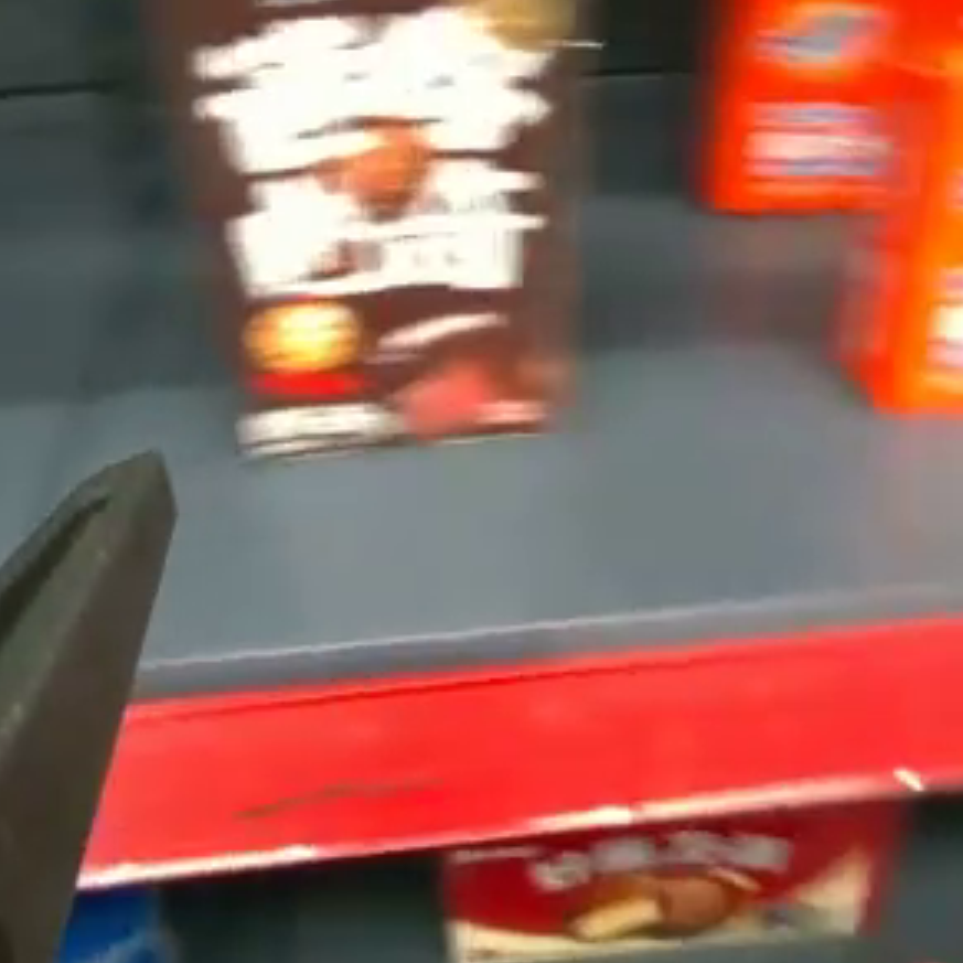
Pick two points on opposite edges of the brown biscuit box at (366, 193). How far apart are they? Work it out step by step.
True span ≈ 10.0 cm
Edges: (200, 193), (570, 193)
Apparent span = 570 - 200 = 370 px
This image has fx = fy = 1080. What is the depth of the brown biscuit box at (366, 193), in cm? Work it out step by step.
Distance from the camera = focal length × true span / apparent span = 1080 × 10.0 / 370 = 29.2 cm
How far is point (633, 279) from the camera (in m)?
0.426
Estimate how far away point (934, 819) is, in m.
0.719
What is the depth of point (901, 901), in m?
0.678
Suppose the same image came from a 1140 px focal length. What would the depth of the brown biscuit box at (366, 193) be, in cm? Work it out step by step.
Distance from the camera = focal length × true span / apparent span = 1140 × 10.0 / 370 = 30.8 cm
